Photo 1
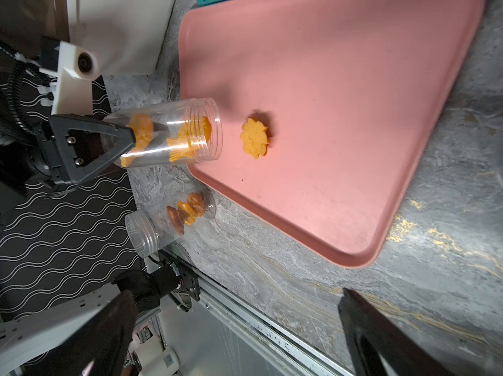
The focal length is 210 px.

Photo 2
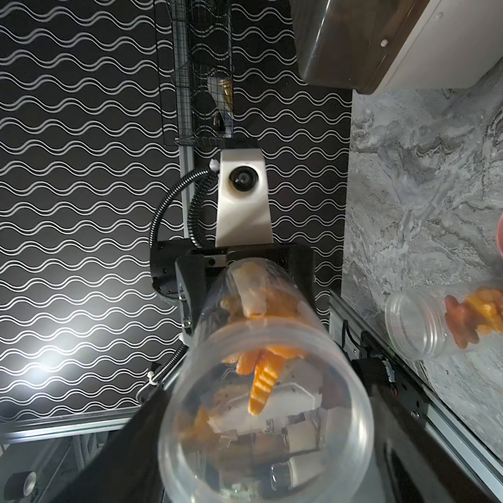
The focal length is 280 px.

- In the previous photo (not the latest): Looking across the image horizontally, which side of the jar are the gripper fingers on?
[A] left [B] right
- [B]
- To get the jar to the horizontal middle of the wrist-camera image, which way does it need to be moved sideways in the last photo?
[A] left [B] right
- [A]
